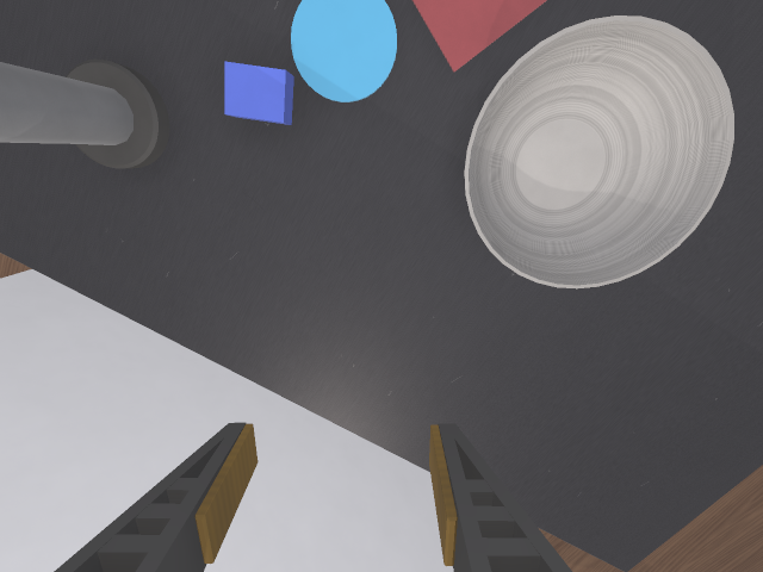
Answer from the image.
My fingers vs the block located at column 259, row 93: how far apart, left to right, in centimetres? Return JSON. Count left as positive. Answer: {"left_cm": 9.7}
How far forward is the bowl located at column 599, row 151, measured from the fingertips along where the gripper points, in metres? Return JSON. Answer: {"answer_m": 0.278}
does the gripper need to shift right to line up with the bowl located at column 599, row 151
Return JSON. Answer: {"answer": true}
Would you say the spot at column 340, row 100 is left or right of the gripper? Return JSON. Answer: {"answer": "left"}
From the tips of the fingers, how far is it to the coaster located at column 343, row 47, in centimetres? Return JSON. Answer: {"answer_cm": 33.1}
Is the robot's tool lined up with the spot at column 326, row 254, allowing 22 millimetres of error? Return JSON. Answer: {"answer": false}
